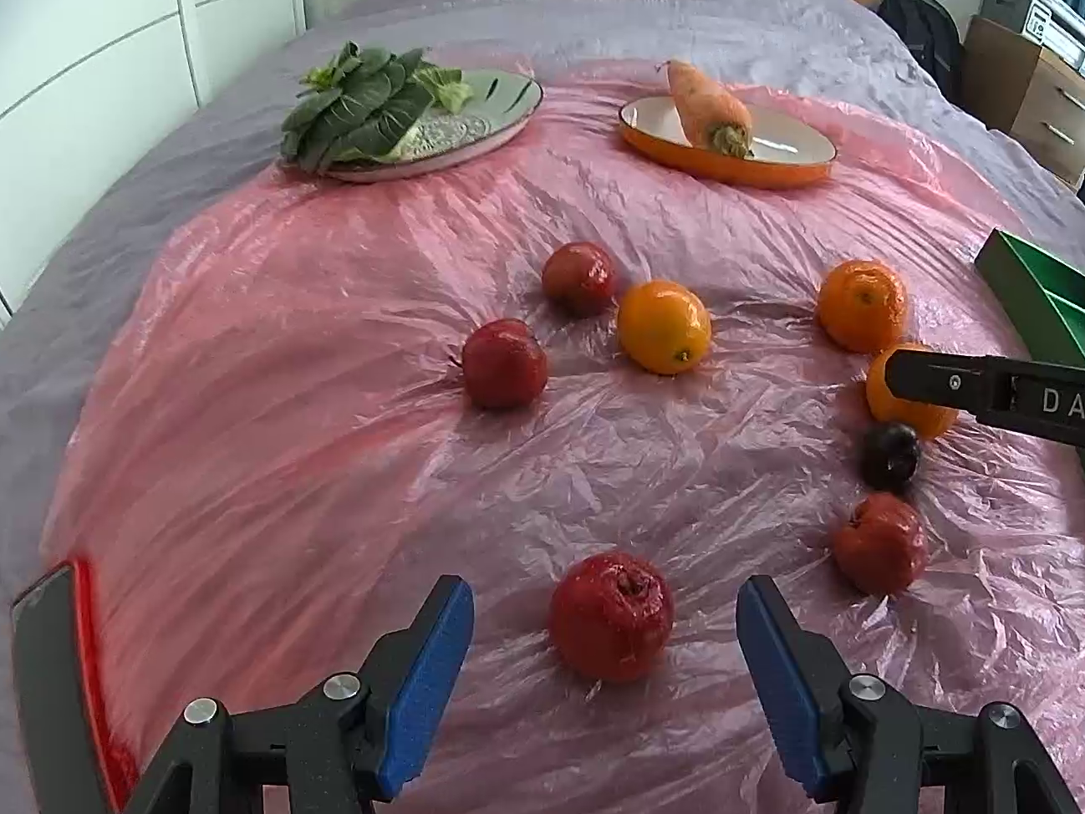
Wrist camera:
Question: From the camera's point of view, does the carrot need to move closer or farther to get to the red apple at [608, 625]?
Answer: closer

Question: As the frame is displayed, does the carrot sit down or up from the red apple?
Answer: up

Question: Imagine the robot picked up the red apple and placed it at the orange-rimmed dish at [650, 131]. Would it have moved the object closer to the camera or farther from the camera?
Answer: farther

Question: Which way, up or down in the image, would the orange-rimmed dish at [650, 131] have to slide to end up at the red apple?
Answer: down

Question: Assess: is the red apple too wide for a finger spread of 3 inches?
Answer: no

